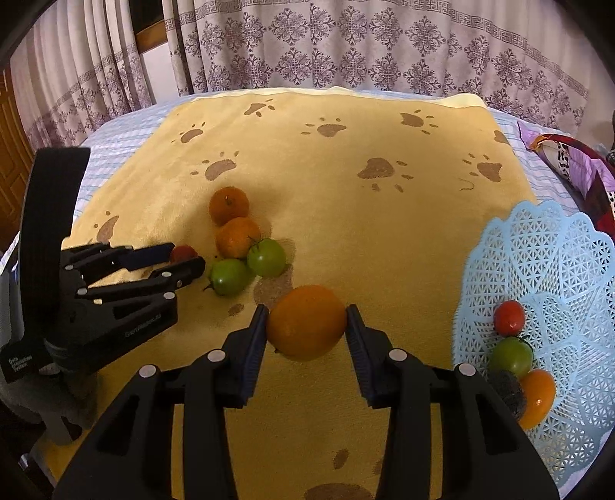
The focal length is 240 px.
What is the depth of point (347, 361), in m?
0.134
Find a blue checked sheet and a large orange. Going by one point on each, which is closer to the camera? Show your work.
Blue checked sheet: pixel (116, 141), depth ≈ 41.1 cm
Large orange: pixel (306, 323), depth ≈ 10.1 cm
Compare the depths: 10.1 < 41.1
Closer: large orange
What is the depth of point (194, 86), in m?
0.624
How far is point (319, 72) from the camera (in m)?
0.567
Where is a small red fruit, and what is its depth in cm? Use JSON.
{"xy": [184, 252], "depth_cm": 18.4}
